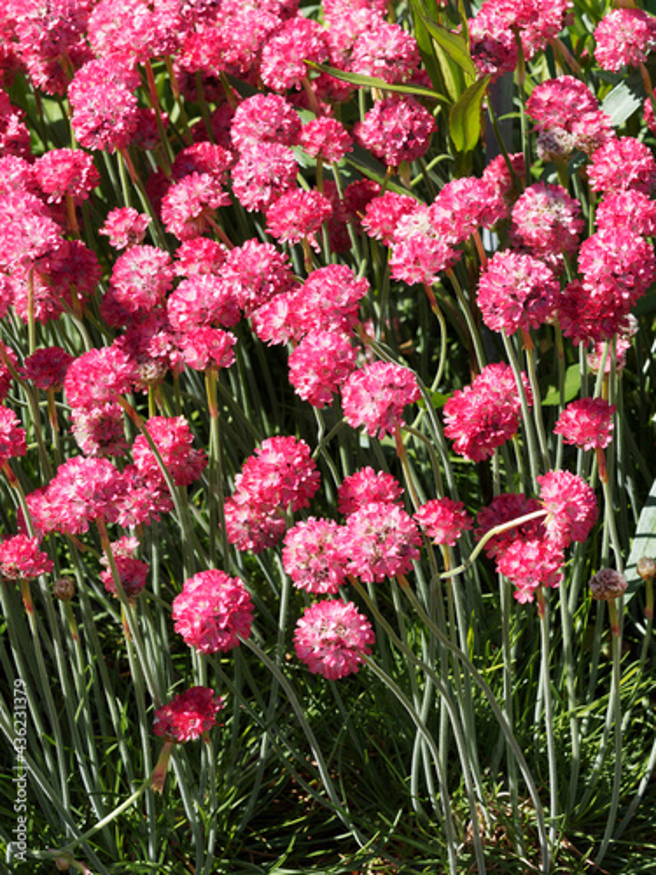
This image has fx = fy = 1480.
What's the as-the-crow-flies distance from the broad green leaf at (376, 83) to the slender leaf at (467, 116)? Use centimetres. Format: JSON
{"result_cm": 5.2}
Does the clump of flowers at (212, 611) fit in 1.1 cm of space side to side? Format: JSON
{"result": false}
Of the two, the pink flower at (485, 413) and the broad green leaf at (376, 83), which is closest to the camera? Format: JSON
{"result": "pink flower"}
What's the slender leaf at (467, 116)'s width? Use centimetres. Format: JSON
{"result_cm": 1.1}
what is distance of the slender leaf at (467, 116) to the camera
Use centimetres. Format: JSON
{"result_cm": 55.5}
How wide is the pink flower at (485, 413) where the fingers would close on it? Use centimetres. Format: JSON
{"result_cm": 2.2}
